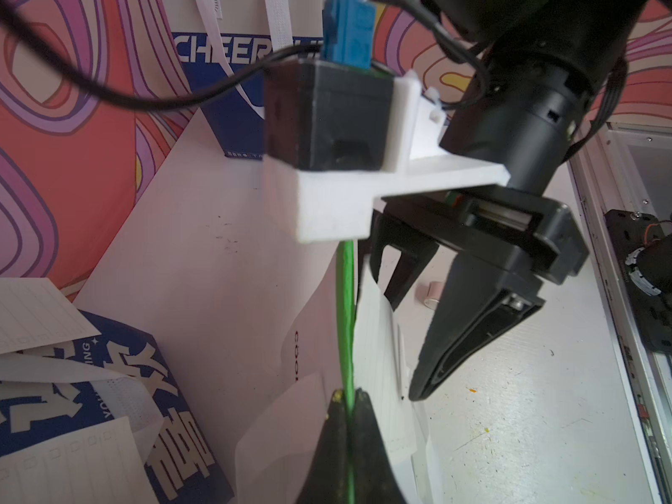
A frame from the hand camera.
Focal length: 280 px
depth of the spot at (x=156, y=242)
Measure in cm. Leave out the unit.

43.7

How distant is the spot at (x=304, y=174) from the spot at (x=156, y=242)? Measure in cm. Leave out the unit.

44.6

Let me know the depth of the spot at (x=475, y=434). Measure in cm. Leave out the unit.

30.4

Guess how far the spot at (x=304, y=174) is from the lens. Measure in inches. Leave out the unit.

3.0

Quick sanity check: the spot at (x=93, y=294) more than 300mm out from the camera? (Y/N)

Y

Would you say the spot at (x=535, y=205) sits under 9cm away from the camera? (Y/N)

N

